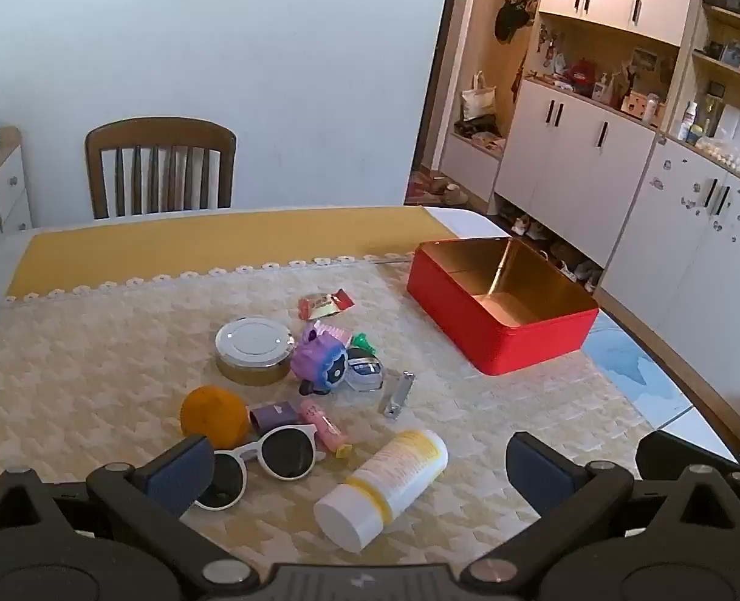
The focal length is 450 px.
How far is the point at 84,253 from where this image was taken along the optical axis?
53.5 cm

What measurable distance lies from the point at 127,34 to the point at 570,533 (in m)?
1.336

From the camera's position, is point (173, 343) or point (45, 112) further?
point (45, 112)

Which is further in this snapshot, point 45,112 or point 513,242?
point 45,112

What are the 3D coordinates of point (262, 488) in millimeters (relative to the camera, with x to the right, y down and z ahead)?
(-81, 141, 316)

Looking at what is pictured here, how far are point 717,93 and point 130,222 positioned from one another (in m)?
2.541

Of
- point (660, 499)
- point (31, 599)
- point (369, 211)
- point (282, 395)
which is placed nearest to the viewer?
point (31, 599)

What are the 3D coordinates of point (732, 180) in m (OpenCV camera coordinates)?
(1.561, -0.550, 1.446)

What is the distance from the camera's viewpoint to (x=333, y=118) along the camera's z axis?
1358mm

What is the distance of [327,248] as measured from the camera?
0.636 m

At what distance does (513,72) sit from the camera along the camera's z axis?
9.231 ft

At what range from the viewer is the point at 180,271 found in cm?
53.5

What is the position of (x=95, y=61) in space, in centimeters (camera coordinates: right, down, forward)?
(-72.5, -65.8, 93.1)

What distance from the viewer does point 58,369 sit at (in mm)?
365

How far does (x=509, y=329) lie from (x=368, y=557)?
0.256 metres

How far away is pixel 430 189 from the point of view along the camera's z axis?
3.154 metres

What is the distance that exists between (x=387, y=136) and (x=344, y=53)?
33.9 cm

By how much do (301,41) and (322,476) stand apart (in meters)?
1.233

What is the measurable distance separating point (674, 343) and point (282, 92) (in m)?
1.987

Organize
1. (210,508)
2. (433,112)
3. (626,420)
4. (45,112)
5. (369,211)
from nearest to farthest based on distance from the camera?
(210,508) < (626,420) < (369,211) < (45,112) < (433,112)

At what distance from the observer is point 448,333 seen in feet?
1.677

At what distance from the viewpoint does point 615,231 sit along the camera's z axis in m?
2.073

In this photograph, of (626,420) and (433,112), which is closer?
(626,420)
